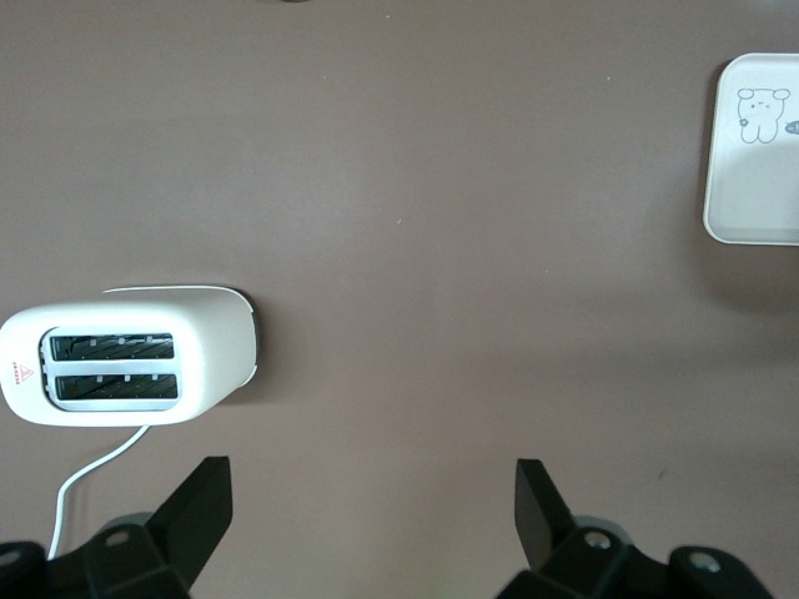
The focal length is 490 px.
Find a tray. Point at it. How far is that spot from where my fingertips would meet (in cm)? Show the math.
Where the fingertips would meet: at (373, 487), depth ≈ 16.4 cm
Tray: at (753, 171), depth ≈ 58.6 cm
Ahead = object depth - fingertip depth = 58.6 - 16.4 = 42.2 cm
Right of the fingertips ≈ 43.8 cm
Down from the fingertips ≈ -22.5 cm
Distance = sqrt(ahead^2 + right^2 + down^2) = sqrt(42.2^2 + 43.8^2 + (-22.5)^2) = 64.9 cm
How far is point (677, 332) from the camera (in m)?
0.61
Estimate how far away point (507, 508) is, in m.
0.65
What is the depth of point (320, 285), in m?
0.62
